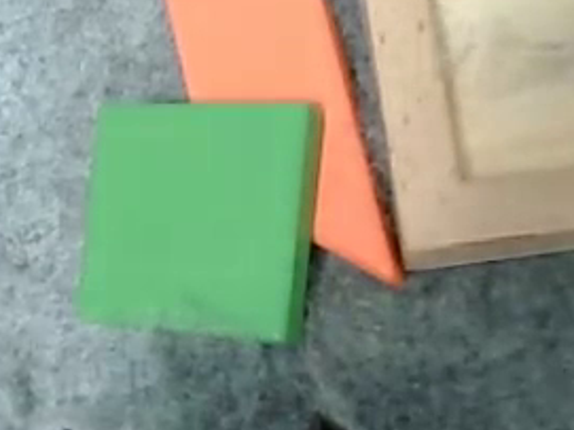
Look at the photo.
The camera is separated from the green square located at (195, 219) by 143 millimeters.
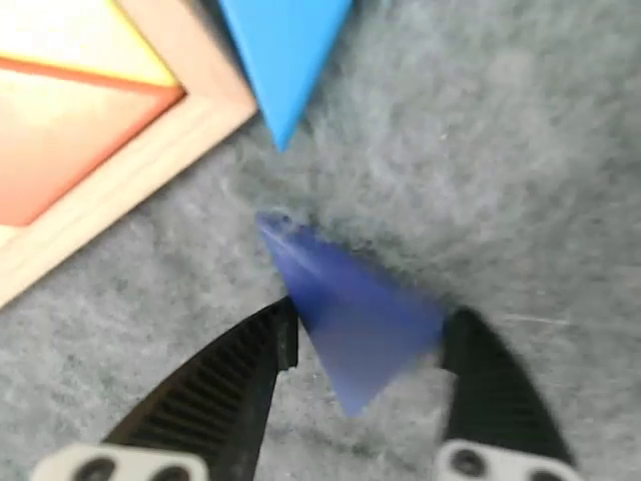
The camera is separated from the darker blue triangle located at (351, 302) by 108 millimeters.
